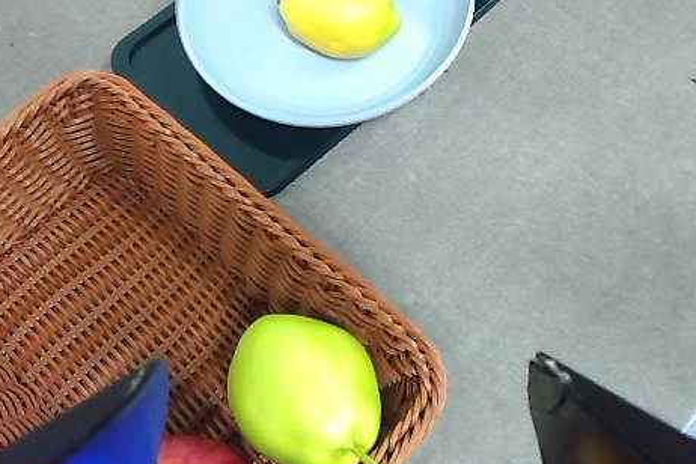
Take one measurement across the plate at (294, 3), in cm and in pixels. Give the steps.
Actual span: about 20.4 cm
Edges: (177, 3), (473, 3)
Apparent span = 473 - 177 = 296 px
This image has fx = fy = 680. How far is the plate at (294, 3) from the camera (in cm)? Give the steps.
Depth = focal length * actual span / apparent span = 680 * 20.4 / 296 = 46.9 cm
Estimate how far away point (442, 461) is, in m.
0.379
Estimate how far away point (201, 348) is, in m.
0.401
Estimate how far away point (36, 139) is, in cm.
40.9
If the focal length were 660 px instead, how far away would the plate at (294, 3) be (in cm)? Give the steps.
Depth = focal length * actual span / apparent span = 660 * 20.4 / 296 = 45.5 cm
